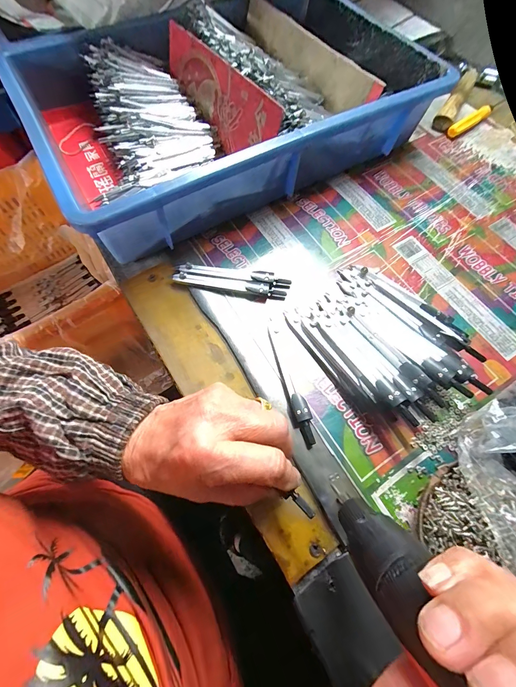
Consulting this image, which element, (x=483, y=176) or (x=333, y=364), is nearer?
(x=333, y=364)

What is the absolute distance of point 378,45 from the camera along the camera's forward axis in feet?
1.186

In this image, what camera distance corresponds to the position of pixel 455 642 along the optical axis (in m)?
0.094

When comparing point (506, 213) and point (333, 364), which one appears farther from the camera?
point (506, 213)

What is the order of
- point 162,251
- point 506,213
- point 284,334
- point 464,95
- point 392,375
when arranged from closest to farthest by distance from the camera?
point 392,375 < point 284,334 < point 162,251 < point 506,213 < point 464,95

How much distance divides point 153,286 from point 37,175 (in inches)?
17.73

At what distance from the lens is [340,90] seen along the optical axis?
0.328 m

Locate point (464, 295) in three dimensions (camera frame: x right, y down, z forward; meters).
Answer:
(0.208, -0.048, 0.305)

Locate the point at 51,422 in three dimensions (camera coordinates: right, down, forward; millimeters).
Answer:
(-135, 51, 185)

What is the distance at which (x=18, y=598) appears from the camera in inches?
6.33

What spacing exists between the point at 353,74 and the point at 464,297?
0.860 feet

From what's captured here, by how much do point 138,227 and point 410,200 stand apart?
1.029ft

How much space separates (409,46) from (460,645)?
1.655 feet

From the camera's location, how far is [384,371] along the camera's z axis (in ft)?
0.789

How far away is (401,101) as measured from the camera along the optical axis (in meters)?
0.303

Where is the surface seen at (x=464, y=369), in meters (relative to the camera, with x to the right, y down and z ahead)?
(0.163, 0.020, 0.240)

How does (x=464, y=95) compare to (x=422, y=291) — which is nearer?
(x=422, y=291)

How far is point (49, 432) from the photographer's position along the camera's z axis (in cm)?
18.0

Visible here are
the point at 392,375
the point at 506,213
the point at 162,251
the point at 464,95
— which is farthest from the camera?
the point at 464,95

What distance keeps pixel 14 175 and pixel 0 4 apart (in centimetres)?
25.8

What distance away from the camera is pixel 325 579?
0.201m

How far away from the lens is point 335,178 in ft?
1.189
